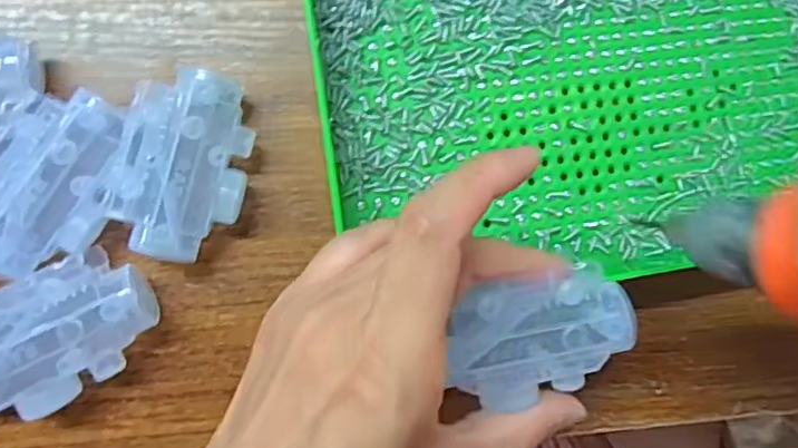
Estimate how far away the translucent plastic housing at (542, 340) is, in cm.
21.4
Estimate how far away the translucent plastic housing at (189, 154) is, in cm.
24.3
